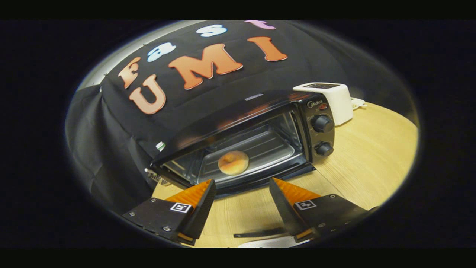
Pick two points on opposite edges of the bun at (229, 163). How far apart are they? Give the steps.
True size ≈ 7.0 cm
Endpoints: (218, 168), (248, 157)
Size in the image = √((248 - 218)² + (168 - 157)²) = 32 px
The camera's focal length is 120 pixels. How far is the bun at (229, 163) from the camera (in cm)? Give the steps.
Distance from the camera = focal length × true size / size in the image = 120 × 7.0 / 32 = 26.2 cm
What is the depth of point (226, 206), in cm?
25.3
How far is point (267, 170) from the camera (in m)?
0.227
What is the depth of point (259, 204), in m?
0.220
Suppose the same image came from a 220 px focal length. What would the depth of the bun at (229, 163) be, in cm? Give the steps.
Distance from the camera = focal length × true size / size in the image = 220 × 7.0 / 32 = 48.1 cm
